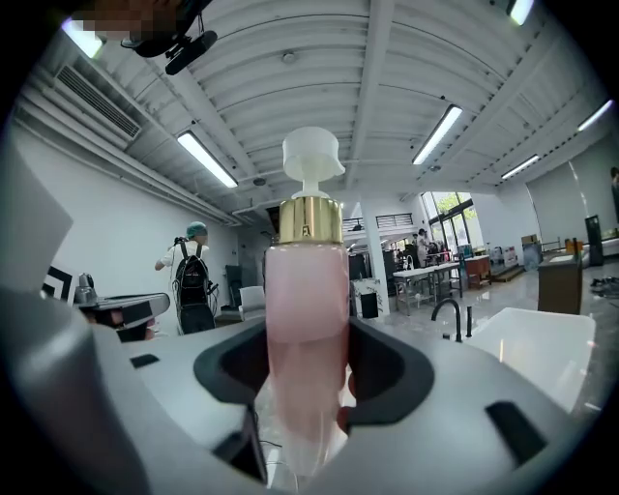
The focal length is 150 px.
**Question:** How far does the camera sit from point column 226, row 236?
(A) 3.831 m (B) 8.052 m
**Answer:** (A)

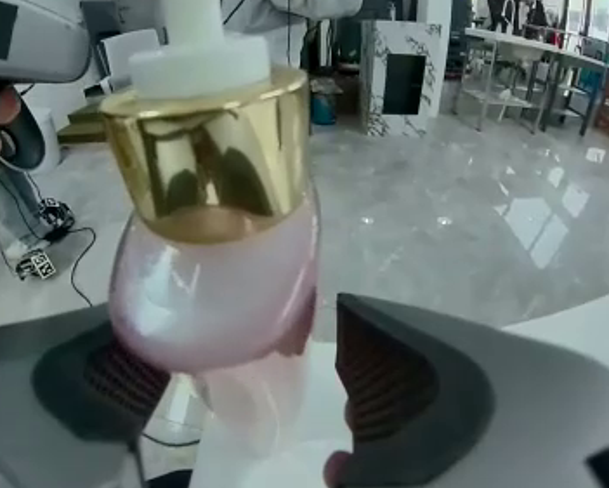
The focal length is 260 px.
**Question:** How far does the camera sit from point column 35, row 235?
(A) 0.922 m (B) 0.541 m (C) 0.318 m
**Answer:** (A)

